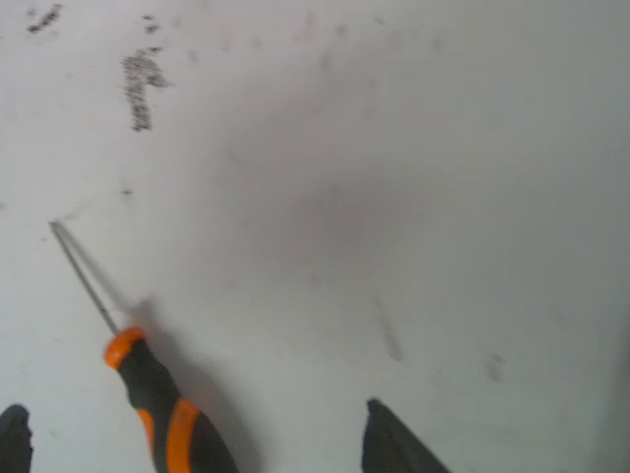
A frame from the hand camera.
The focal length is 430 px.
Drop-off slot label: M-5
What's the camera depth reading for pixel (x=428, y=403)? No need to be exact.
17 cm
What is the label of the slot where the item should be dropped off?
M-5
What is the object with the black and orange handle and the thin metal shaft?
A screwdriver
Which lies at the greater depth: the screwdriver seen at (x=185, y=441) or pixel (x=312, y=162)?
pixel (x=312, y=162)
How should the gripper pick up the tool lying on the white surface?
Grip it firmly around its thick handle rather than by the thin metal shaft.
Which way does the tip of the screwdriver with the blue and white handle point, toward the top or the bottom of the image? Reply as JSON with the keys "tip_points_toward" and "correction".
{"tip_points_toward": "top", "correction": "The screwdriver's handle is black and orange, not blue and white."}
